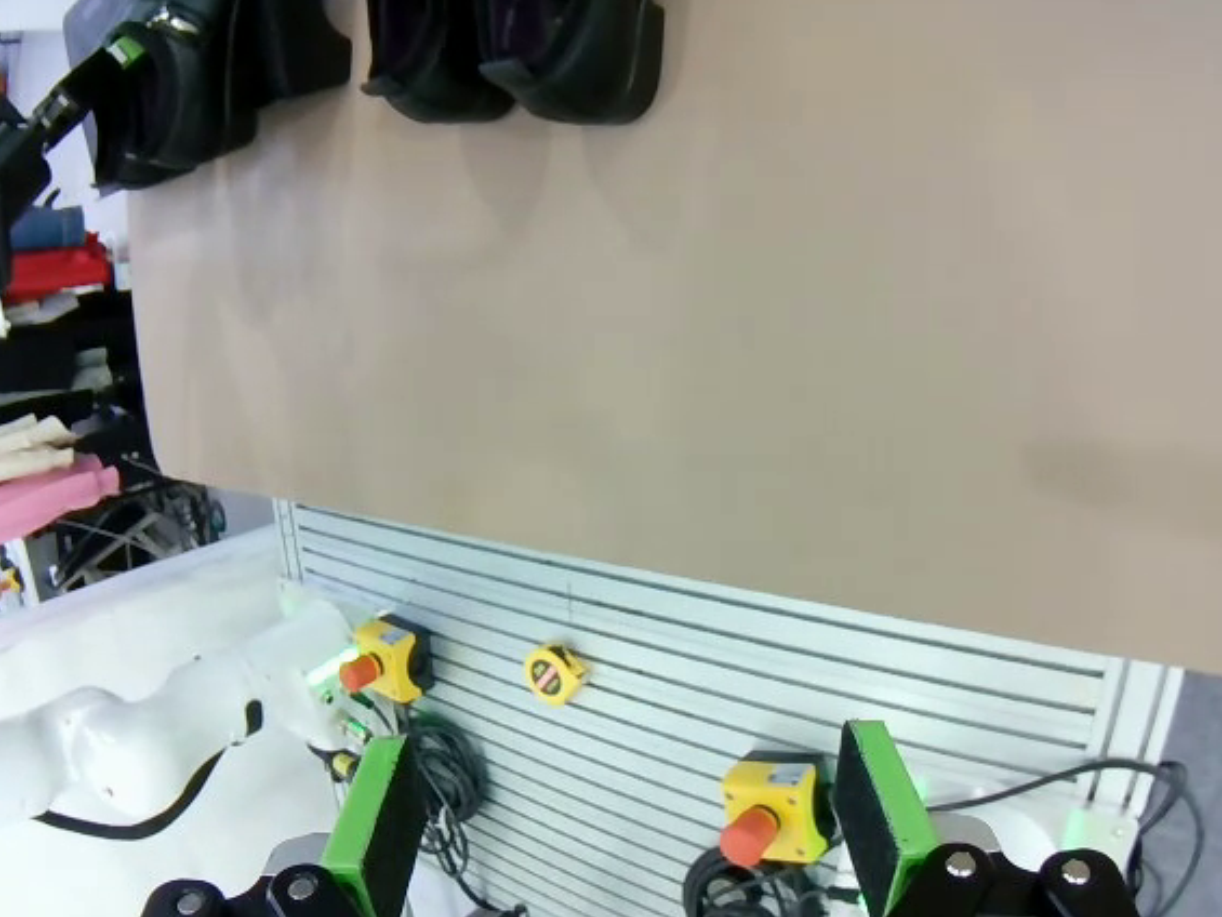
Estimate the yellow tape measure's real width, not how big it looks in the image.
a. 2.8 cm b. 1.4 cm c. 5.8 cm d. 11.7 cm
Answer: c
In this picture, how far from the camera is the yellow tape measure?
a. 75.9 cm b. 46.0 cm
Answer: a
